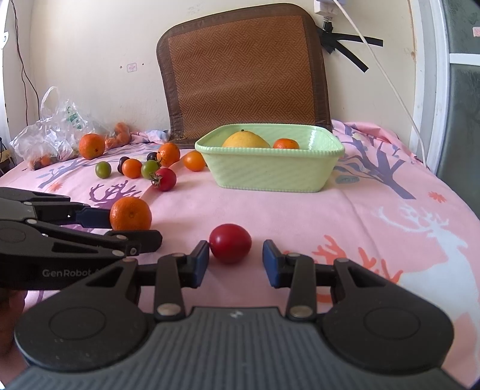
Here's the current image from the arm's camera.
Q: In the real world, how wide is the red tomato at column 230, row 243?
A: 27 mm.
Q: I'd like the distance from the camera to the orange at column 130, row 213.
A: 175 mm.
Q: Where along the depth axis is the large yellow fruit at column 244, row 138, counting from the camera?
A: 247 mm.
